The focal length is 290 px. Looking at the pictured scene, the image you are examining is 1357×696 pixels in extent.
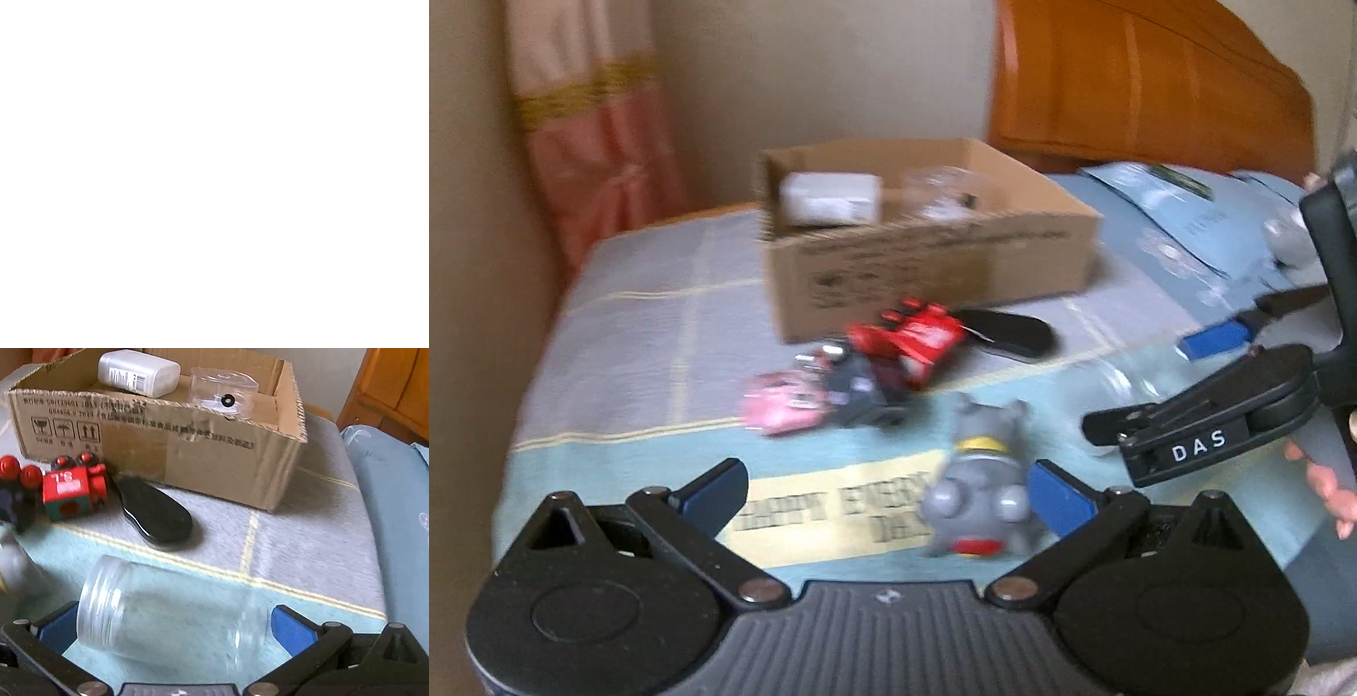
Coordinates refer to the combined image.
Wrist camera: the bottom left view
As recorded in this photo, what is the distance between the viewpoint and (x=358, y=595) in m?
0.214

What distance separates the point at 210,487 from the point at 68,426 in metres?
0.128

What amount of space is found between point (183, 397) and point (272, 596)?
0.844 ft

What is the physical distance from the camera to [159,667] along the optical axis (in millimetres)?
153

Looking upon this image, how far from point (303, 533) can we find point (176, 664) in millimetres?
152

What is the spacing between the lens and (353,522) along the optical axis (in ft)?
0.884

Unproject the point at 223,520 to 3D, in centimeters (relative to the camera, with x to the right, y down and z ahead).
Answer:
(0.7, -0.2, 23.6)

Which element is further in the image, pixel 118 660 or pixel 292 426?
pixel 292 426

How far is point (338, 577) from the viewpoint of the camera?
0.222m

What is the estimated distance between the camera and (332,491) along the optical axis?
0.965ft

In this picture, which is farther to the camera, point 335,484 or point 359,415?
point 359,415

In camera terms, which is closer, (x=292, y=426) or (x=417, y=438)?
(x=292, y=426)

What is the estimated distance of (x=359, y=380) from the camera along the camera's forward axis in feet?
2.128

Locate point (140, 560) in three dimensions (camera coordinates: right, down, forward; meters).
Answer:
(-0.052, 0.027, 0.197)

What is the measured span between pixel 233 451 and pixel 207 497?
56 millimetres

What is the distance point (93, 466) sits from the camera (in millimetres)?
212

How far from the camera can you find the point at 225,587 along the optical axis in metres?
0.197
